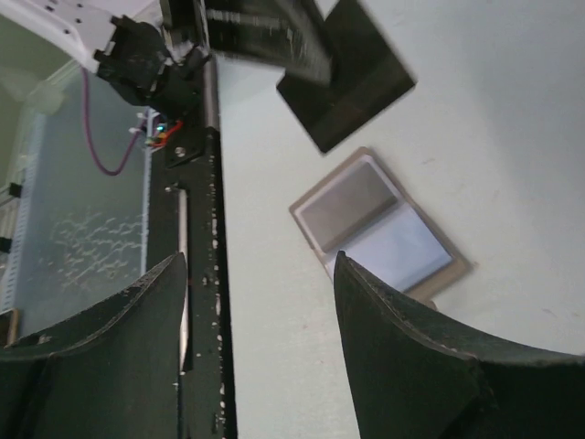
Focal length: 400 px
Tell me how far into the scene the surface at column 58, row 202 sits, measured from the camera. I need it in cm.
68.8 cm
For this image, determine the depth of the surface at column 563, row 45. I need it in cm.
35.4 cm
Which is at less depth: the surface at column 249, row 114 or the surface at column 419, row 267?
the surface at column 419, row 267
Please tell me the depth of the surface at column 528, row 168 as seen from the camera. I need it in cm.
33.5 cm
